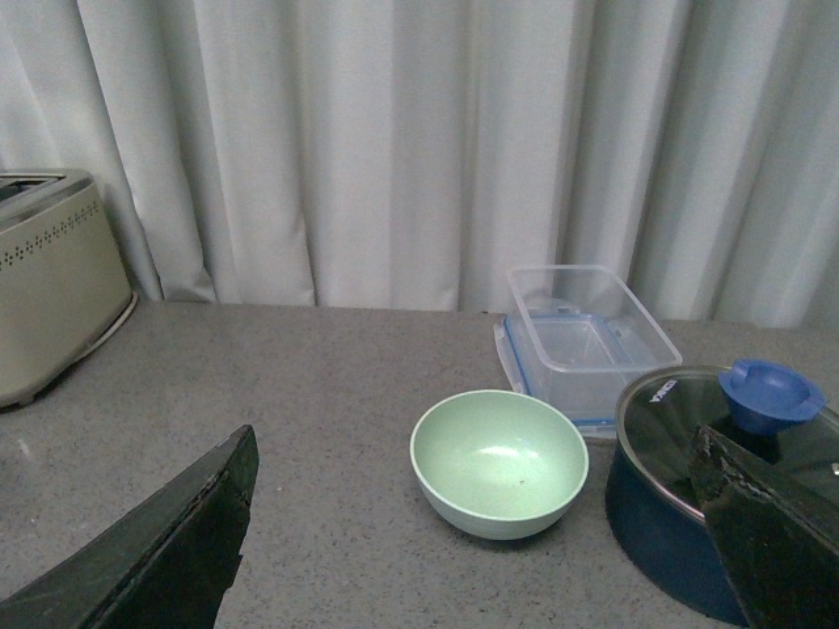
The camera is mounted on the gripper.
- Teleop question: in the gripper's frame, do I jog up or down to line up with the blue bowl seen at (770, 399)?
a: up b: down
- b
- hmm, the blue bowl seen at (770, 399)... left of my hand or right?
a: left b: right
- b
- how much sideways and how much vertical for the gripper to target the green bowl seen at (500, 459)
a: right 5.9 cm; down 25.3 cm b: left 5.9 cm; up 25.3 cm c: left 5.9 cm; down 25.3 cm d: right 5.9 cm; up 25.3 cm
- a
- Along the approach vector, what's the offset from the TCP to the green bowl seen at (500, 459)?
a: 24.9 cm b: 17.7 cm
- a
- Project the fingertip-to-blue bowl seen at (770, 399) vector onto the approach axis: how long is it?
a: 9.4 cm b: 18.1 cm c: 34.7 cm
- b
